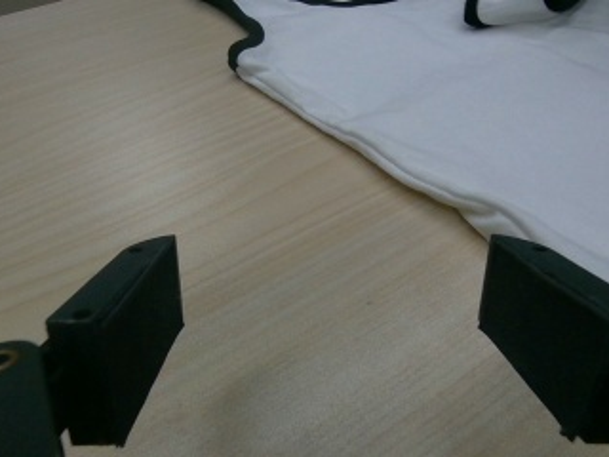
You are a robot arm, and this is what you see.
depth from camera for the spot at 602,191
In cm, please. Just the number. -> 15.9
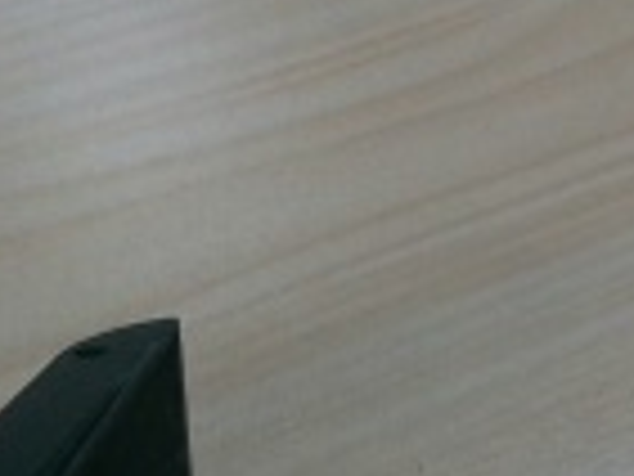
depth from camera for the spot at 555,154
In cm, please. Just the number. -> 16.3
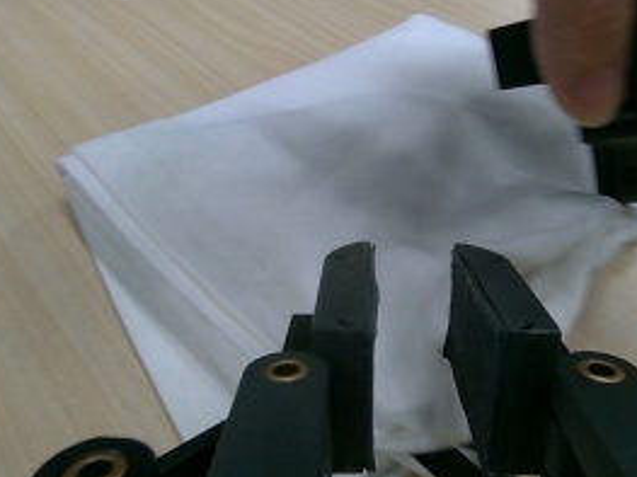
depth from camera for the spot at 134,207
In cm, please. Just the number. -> 18.8
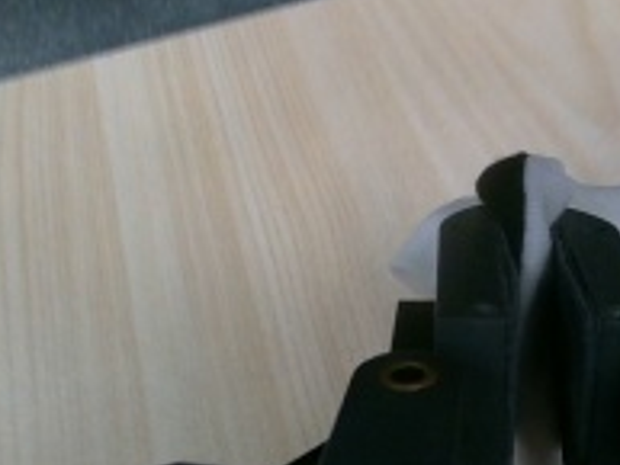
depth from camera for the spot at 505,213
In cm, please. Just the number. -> 10.0
